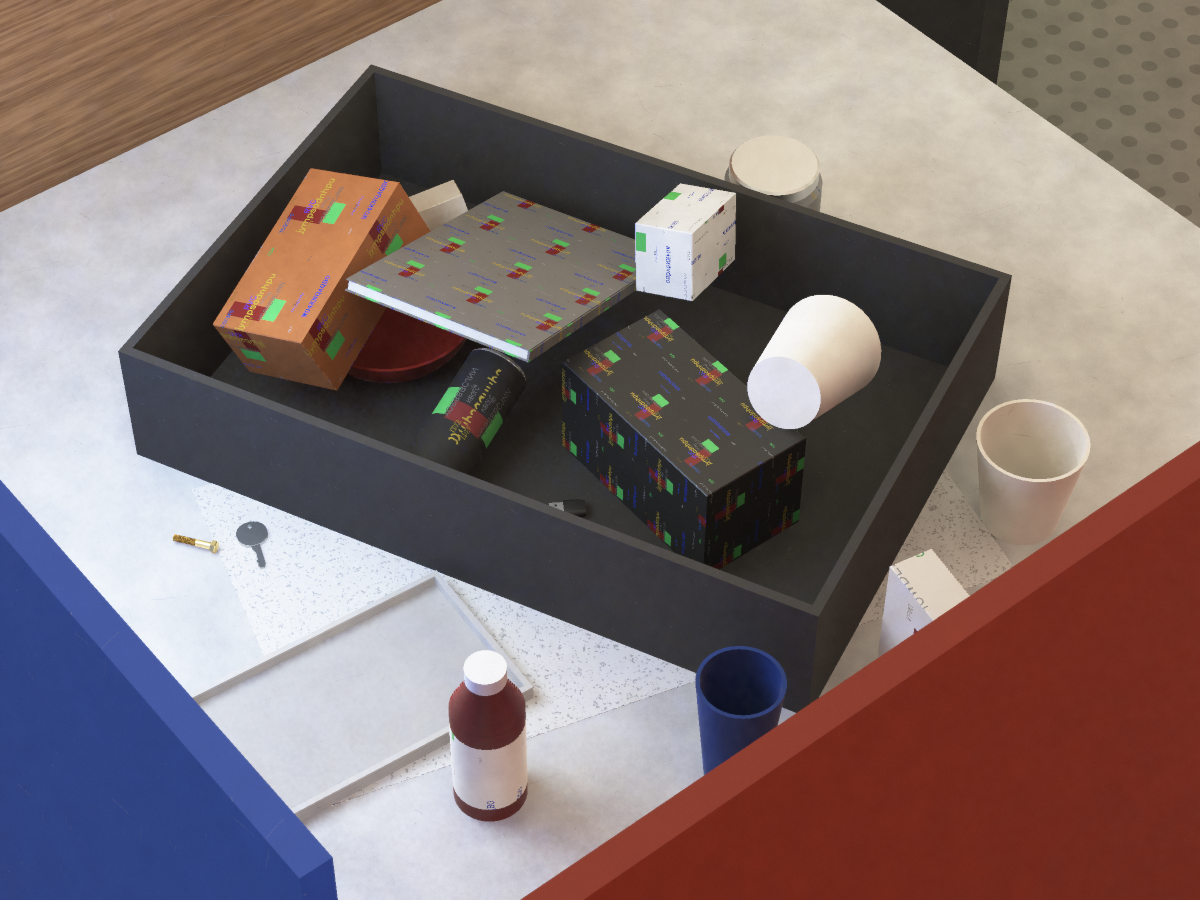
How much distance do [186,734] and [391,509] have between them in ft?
2.283

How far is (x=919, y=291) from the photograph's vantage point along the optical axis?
217.1cm

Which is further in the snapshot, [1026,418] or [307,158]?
[307,158]

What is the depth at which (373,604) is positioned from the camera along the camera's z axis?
2021 millimetres

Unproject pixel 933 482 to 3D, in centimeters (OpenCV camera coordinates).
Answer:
(27.0, 2.6, 211.4)

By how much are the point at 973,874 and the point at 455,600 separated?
0.531m

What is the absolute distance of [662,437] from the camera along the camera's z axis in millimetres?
2023

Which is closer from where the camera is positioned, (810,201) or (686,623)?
(686,623)

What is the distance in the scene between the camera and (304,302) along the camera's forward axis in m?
2.078

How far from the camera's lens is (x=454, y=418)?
208.2 centimetres

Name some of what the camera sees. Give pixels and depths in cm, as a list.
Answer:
- box (309, 273): 209.5 cm

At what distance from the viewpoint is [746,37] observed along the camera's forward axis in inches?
99.29

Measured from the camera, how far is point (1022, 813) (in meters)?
1.645

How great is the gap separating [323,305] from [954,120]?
69.2cm

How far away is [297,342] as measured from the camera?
205.5 centimetres

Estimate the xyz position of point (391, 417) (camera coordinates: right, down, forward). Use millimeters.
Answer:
(-174, -27, 2172)

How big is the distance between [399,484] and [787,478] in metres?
0.303

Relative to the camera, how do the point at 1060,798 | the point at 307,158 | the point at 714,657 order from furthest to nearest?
the point at 307,158
the point at 714,657
the point at 1060,798
